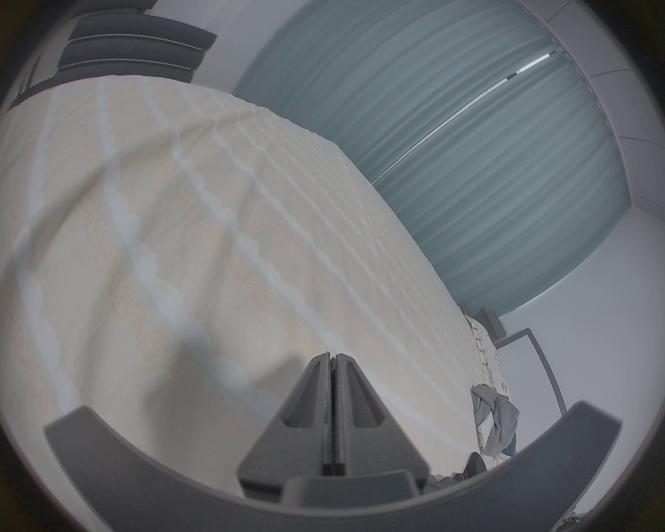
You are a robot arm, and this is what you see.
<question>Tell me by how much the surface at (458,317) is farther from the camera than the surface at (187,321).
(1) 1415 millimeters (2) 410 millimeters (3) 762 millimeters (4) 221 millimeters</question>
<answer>(3)</answer>
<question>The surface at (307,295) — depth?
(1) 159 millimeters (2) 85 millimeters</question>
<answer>(1)</answer>
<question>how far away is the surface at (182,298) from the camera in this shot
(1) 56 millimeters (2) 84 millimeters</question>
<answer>(2)</answer>
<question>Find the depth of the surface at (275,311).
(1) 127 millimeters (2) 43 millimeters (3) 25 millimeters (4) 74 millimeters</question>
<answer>(1)</answer>
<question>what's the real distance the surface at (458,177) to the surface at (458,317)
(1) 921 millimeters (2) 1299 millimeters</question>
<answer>(1)</answer>
